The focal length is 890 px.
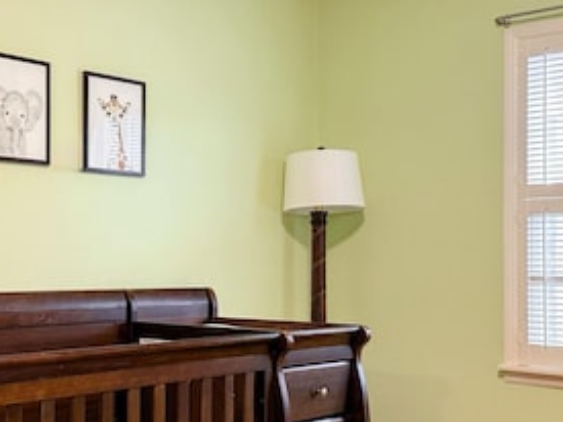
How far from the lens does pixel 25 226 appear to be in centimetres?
304

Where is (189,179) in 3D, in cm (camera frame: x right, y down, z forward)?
(-38, -13, 369)

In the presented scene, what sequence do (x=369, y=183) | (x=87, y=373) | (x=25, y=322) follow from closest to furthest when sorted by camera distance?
(x=87, y=373)
(x=25, y=322)
(x=369, y=183)

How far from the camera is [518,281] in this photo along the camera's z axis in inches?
146

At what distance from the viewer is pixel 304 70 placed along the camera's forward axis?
4.33 m

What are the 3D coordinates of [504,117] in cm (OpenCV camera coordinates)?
(91, -38, 377)

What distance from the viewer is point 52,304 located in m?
2.93

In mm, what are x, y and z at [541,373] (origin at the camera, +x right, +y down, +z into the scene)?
(1039, 654, 3592)

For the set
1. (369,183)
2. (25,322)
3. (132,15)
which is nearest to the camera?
(25,322)

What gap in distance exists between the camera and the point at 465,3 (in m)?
3.92

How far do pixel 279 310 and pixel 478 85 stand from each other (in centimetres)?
132

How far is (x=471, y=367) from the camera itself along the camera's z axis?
3801mm

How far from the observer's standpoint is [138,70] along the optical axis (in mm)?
3488

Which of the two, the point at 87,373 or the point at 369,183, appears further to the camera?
the point at 369,183

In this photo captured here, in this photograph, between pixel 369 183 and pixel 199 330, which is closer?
pixel 199 330

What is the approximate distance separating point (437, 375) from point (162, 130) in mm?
1586

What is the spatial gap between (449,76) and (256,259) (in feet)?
3.75

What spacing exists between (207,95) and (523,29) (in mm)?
1314

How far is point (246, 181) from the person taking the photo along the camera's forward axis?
3962mm

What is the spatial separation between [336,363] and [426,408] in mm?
1050

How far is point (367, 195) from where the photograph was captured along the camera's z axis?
4172 millimetres

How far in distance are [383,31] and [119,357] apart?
93.6 inches
